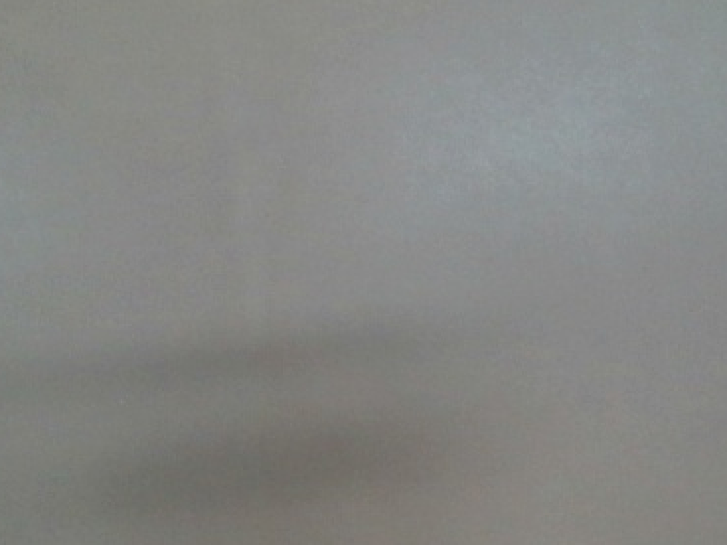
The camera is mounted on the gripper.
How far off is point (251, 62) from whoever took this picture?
Looks like 62 cm.
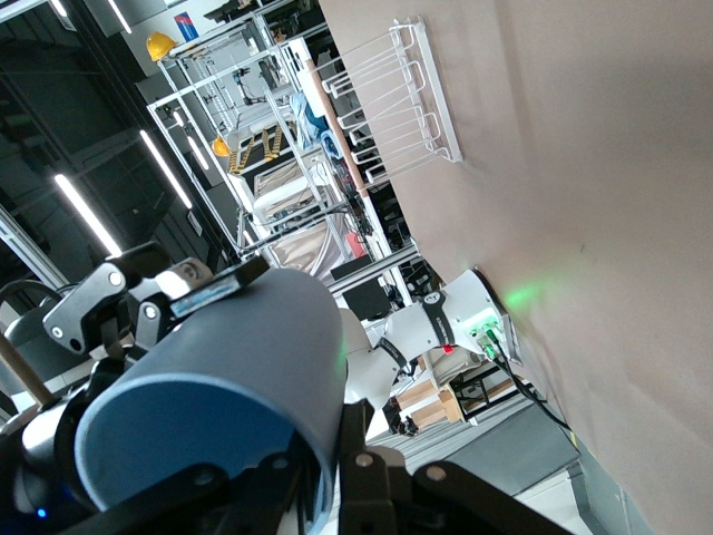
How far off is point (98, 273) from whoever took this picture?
Looks like 20 cm.
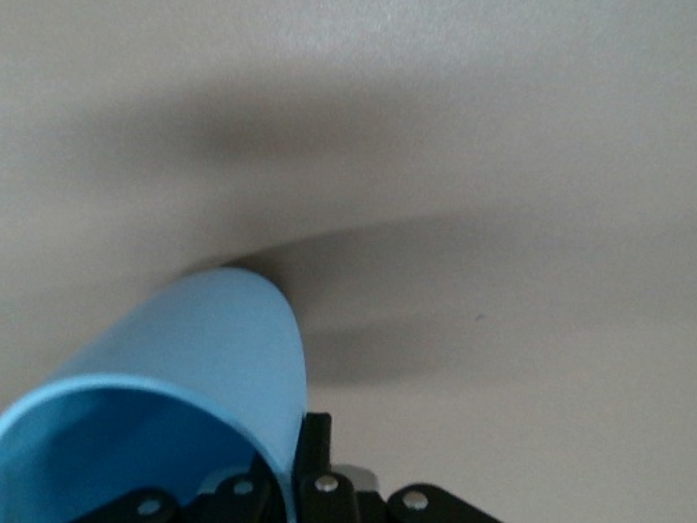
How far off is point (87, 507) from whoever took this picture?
Looks like 15 cm.
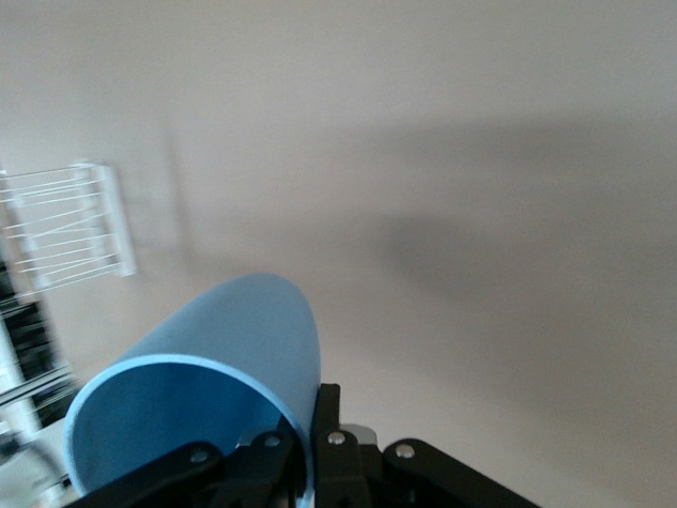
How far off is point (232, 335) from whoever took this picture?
Looks like 13 cm.
